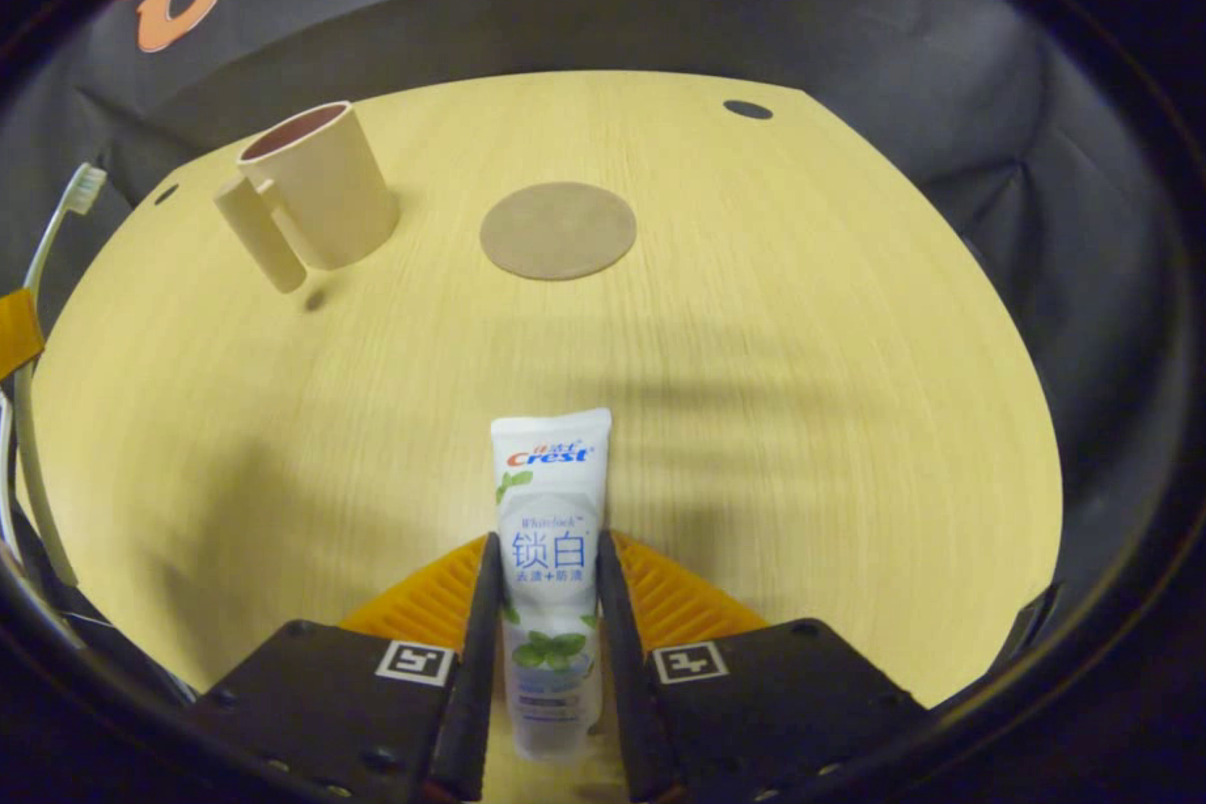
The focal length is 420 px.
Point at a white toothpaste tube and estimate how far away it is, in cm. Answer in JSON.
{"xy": [550, 449], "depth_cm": 15.4}
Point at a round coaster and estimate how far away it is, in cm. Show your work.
Position in the image: (557, 233)
Opposite edges: (481, 231), (635, 231)
Size in pixels = 635 − 481 = 154 px
Physical size ≈ 9.1 cm
Depth = focal length × physical size / size in pixels = 420 × 9.1 / 154 = 24.8 cm
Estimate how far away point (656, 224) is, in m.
0.23
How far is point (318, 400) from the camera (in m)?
0.18
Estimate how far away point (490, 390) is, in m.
0.18
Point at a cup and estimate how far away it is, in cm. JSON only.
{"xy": [307, 207], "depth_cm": 19.1}
